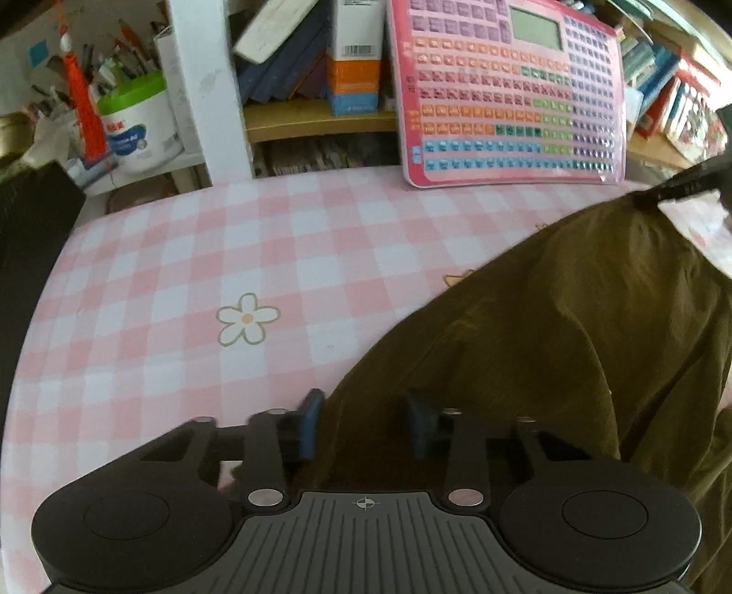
Of the table near [192, 274] and the brown garment near [572, 329], the shallower in depth is the brown garment.
The depth of the pink learning keyboard near [513, 92] is 10 in.
The green lid near [132, 92] sits 9 in from the camera.
